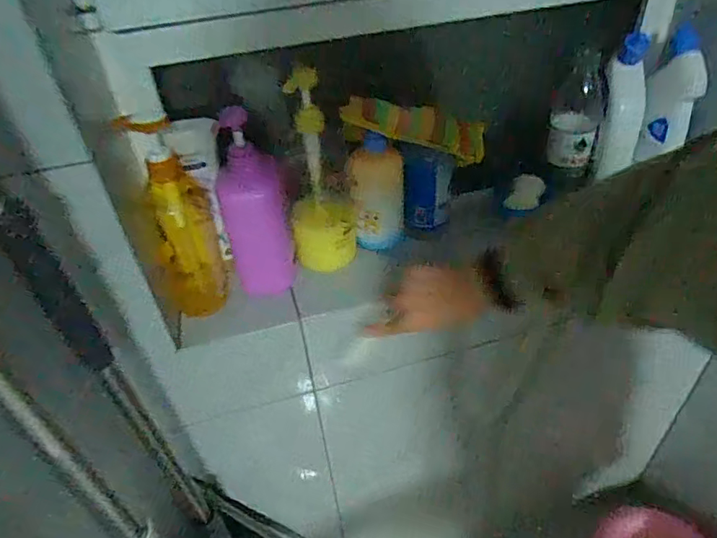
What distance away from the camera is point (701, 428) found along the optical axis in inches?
45.24

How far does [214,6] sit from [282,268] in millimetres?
315

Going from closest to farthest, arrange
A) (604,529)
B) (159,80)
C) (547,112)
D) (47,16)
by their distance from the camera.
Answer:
(47,16)
(159,80)
(547,112)
(604,529)

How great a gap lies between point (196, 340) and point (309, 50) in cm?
37.0

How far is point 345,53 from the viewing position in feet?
1.971

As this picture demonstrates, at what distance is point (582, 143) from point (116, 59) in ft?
1.960

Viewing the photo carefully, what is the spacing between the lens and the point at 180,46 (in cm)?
54.9

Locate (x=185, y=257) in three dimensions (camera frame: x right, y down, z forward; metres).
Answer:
(-0.219, -0.014, 0.641)

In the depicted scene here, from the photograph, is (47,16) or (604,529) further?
(604,529)

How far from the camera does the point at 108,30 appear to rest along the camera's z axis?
0.524 m

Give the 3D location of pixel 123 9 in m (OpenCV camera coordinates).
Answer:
(-0.239, -0.265, 0.516)

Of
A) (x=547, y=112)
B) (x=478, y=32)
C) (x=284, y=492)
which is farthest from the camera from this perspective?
(x=284, y=492)

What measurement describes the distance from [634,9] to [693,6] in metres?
0.068

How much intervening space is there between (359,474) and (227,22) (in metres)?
0.810

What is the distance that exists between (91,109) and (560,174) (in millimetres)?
618

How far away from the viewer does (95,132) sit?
580mm

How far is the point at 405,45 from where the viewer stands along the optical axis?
0.612 metres

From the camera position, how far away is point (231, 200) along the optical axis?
2.079 feet

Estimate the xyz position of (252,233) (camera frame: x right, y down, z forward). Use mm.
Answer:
(-138, -46, 656)

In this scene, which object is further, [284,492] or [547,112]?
[284,492]

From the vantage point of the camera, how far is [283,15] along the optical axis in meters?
0.553

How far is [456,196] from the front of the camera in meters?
0.704

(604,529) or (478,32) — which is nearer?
(478,32)
